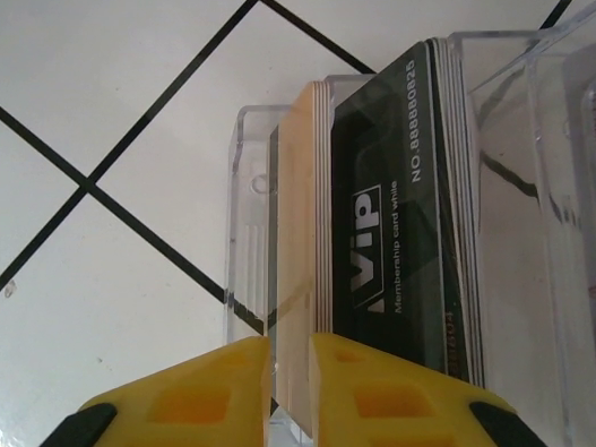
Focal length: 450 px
Is the lateral offset of the dark card at (383,223) from the gripper's approach axis at most 1.9 cm?
(1) Yes
(2) No
Answer: 2
The spot occupied by the tan card at (298,257) is where the dark card at (383,223) needs to end up; what move in the camera's left/right, up/down and forward/back directions gets it there?
Answer: Left: 1.8 cm, down: 1.0 cm, forward: 2.0 cm
